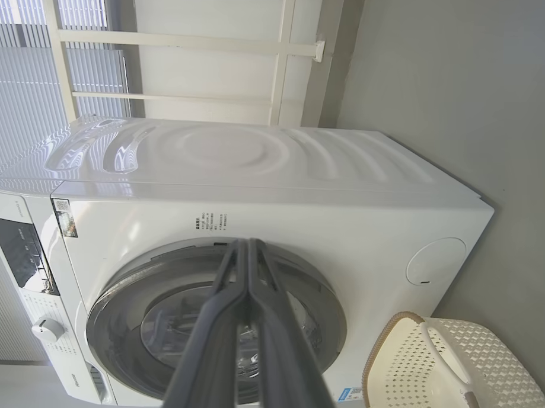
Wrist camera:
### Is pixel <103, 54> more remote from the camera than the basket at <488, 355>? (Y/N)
Y

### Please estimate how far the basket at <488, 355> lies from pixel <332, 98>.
80.8 centimeters

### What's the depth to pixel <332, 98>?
98.4 centimeters

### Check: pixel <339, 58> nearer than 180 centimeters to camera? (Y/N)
Y

